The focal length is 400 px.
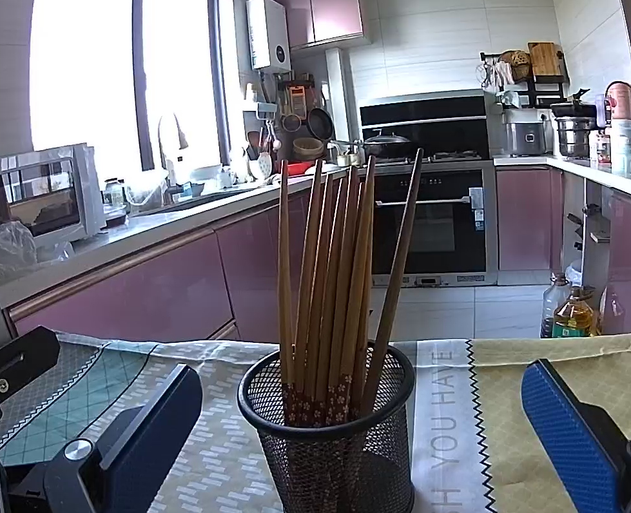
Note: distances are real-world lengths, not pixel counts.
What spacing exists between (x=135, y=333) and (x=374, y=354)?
33.24 inches

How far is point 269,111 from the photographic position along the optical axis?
251.4cm

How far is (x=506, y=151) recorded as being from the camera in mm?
2344

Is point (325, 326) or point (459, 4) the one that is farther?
point (459, 4)

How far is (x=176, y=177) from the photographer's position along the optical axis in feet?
5.754

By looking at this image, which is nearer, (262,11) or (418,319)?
(418,319)

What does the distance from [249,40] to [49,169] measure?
202.0 centimetres

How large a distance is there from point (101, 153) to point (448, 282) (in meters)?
2.109

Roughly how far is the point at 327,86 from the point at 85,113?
192.0 centimetres

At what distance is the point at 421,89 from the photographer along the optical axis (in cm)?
265.3

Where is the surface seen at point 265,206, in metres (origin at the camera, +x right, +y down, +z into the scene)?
(-0.200, -0.199, 1.571)

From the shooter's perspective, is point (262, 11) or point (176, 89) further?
point (262, 11)

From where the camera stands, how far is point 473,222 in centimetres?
226.1

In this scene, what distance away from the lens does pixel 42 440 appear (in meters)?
0.289

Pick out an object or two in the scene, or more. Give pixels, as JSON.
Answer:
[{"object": "mesh cup", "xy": [329, 463]}]

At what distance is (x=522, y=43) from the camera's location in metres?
2.272

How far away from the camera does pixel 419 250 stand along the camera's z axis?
2.450 m

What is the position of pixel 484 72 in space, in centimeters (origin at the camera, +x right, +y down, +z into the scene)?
(116.9, -132.1, 241.3)
